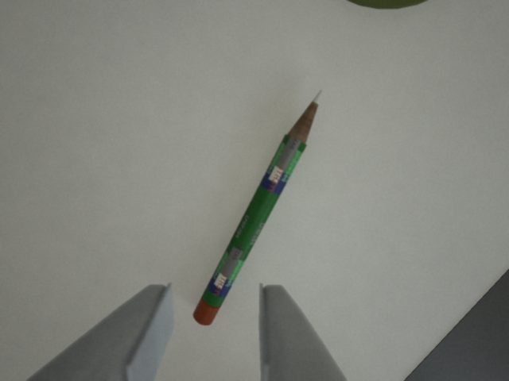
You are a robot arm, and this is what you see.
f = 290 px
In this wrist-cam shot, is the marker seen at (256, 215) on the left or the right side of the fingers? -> right
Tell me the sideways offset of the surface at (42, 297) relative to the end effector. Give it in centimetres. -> 10.5 left
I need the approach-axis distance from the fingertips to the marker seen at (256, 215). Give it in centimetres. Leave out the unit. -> 5.7
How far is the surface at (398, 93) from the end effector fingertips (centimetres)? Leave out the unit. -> 12.8
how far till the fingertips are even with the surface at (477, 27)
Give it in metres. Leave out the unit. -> 0.071
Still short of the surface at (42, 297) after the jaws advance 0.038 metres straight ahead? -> Yes
